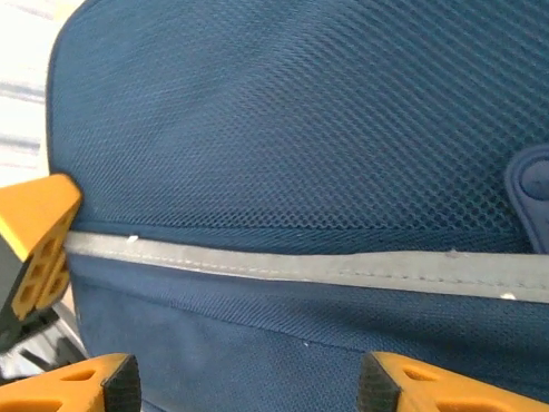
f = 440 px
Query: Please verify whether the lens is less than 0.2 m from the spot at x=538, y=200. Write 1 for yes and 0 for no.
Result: 1
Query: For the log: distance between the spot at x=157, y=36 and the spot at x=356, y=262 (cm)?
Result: approx 10.4 cm
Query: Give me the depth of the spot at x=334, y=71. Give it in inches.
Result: Looks like 4.5 in.
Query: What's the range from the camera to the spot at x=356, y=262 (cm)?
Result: About 11.5 cm from the camera.
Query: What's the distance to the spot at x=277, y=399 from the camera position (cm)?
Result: The spot at x=277, y=399 sits about 13.4 cm away.
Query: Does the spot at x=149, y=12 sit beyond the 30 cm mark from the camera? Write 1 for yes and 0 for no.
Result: 0
